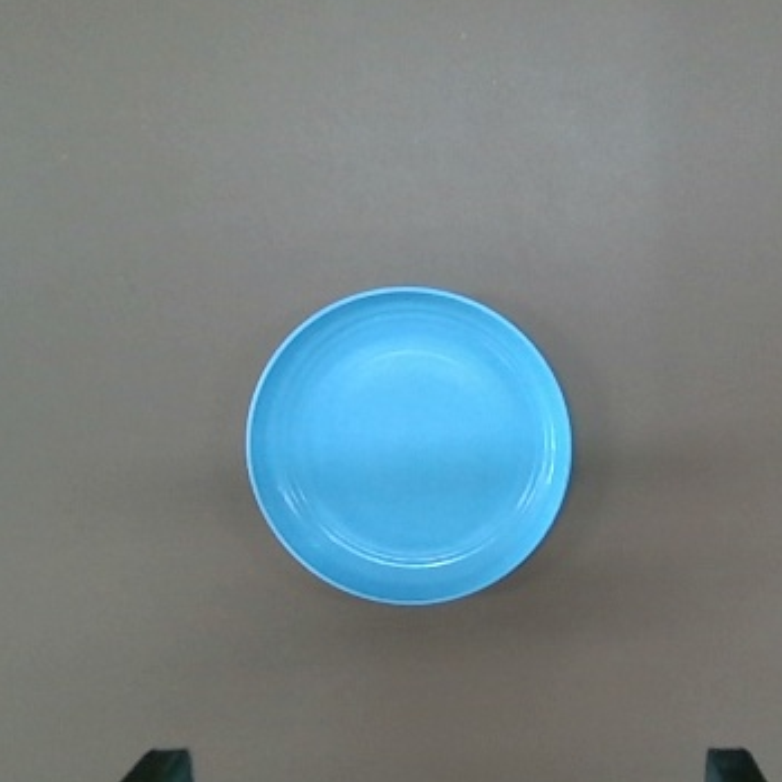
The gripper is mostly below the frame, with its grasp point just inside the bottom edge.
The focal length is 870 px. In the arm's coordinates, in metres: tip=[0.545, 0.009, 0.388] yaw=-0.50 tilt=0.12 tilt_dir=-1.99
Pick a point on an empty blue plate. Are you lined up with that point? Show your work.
Empty blue plate: at (413, 447)
Where the gripper would land: (483, 411)
Gap right in the picture: about -0.044 m
Gap up in the picture: about -0.021 m
Picture right, in the arm's axes = (cos(yaw), sin(yaw)) = (cos(-0.50), sin(-0.50)) = (0.878, -0.479)
Picture up, in the arm's axes = (-sin(yaw), cos(yaw)) = (0.479, 0.878)
Move = gap right * picture right + gap up * picture up = -0.044 * (0.878, -0.479) + (-0.021) * (0.479, 0.878) = (-0.049, 0.003) m
New position = tip + move = (0.545, 0.009) + (-0.049, 0.003) = (0.496, 0.012) m
Distance to move = sqrt((-0.049)^2 + 0.003^2) = 0.049 m
Lined up (within 0.02 m)? 0.049 >= 0.02, so no
